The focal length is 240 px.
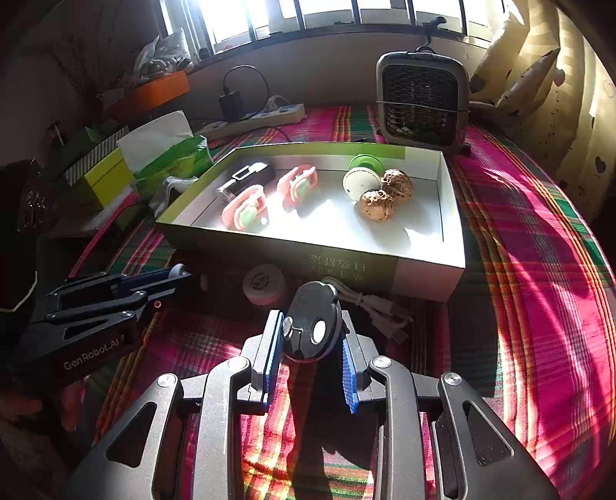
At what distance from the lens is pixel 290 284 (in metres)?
0.158

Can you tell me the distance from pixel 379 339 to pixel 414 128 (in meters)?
0.251

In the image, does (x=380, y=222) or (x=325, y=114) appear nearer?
(x=380, y=222)

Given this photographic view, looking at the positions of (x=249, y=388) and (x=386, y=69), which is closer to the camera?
(x=249, y=388)

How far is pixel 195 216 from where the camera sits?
231mm

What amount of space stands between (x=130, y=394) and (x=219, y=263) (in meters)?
0.133

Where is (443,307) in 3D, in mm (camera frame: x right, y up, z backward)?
(86, -31, -128)

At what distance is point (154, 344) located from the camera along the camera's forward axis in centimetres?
14.6

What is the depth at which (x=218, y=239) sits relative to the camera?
0.526ft

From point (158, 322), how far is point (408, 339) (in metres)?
0.181

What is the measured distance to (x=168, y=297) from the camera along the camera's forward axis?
0.131m

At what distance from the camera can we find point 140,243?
0.241 metres

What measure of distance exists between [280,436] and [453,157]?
33.7 centimetres

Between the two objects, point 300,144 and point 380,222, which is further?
point 300,144

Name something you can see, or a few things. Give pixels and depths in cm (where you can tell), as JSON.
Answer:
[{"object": "box", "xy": [345, 265], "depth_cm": 13.4}, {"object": "white cable", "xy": [369, 304]}]

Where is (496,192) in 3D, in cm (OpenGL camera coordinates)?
(20.8, 7.2, -19.0)

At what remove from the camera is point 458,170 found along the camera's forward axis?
0.731 ft

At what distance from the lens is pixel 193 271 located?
188 mm
